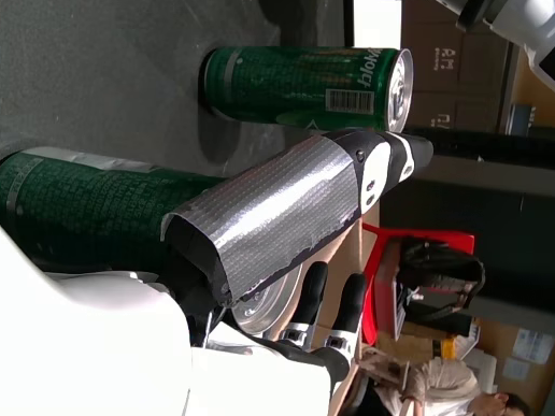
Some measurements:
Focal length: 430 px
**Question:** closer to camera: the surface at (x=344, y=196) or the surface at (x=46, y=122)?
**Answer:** The surface at (x=344, y=196)

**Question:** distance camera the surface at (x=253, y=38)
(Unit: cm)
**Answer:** 32.5 cm

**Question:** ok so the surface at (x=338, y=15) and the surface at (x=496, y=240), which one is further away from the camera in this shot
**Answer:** The surface at (x=496, y=240)

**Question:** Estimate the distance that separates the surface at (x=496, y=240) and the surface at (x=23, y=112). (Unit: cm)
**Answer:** 318.3 cm

